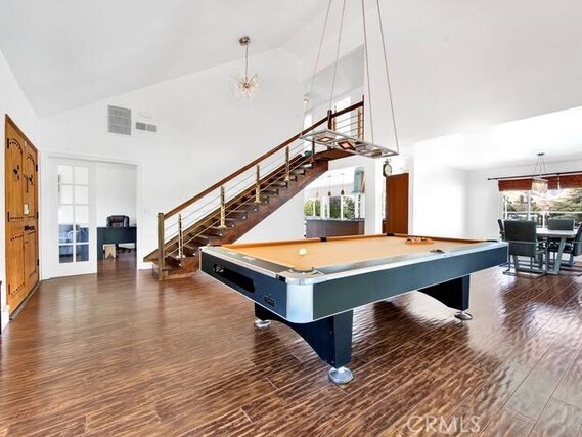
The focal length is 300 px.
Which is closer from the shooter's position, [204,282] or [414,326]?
[414,326]

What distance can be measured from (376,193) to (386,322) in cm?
550

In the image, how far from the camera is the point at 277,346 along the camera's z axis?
2.40 m

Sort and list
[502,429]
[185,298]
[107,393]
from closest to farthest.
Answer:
1. [502,429]
2. [107,393]
3. [185,298]

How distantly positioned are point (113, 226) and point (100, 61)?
523 cm

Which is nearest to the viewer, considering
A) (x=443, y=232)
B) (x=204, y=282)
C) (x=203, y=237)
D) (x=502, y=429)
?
(x=502, y=429)

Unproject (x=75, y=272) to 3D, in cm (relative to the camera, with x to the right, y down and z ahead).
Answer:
(-360, 91, 523)

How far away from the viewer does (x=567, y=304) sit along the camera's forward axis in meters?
3.47

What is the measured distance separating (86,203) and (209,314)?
3.59m

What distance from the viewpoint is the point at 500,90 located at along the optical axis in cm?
438

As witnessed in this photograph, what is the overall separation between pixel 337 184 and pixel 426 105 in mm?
6750

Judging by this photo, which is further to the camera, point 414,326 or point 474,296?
point 474,296

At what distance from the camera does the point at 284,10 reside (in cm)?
534

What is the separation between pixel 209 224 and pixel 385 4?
558 centimetres

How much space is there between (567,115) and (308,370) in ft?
16.1

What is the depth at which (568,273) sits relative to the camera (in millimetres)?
5252

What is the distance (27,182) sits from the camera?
156 inches

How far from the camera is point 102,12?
2783 mm

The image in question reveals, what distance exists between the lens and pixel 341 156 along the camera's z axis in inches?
258

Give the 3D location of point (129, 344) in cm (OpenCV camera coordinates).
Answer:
(-129, 101, 249)

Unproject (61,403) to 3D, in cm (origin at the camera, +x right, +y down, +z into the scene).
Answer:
(-126, 102, 173)

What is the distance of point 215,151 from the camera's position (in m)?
6.50

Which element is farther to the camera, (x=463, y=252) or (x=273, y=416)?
(x=463, y=252)
